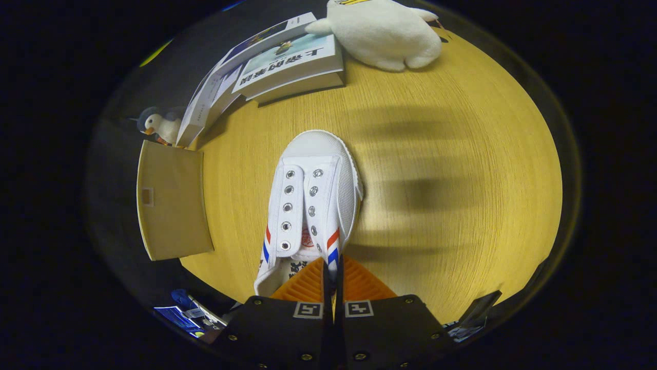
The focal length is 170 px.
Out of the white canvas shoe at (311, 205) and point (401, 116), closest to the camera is the white canvas shoe at (311, 205).
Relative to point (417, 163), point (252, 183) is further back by 74 millimeters.
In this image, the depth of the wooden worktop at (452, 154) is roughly 160 millimeters.
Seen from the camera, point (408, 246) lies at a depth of 168 millimeters.
